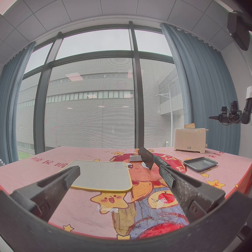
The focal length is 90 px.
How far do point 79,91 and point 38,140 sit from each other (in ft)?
3.03

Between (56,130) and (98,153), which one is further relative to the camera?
(56,130)

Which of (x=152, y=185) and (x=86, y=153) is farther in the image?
(x=86, y=153)

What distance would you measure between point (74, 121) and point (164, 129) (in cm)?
117.7

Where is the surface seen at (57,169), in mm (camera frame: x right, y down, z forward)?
(-264, 174, 252)

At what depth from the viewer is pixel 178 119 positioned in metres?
1.08

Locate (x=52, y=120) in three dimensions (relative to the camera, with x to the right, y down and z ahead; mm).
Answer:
(-1055, -83, 977)

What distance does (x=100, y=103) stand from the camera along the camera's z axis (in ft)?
3.37

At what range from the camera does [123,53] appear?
3.335ft

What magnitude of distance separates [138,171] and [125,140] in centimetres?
73.3

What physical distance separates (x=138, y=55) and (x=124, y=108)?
77.2 centimetres

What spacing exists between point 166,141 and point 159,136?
5.32 inches

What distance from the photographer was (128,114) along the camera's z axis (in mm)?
1050

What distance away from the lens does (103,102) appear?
1030mm

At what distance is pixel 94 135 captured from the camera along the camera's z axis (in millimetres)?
1019

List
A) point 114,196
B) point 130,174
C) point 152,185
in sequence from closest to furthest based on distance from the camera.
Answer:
point 114,196, point 152,185, point 130,174

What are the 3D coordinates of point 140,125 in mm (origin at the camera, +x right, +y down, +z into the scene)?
(156, -6, 944)

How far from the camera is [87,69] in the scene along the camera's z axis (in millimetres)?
1019

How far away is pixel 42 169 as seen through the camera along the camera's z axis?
21.8 centimetres

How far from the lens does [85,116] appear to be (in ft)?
3.32

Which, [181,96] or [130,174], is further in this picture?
[181,96]

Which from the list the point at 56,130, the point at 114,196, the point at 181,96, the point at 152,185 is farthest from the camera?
the point at 181,96

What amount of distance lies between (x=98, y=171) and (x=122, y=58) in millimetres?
1387
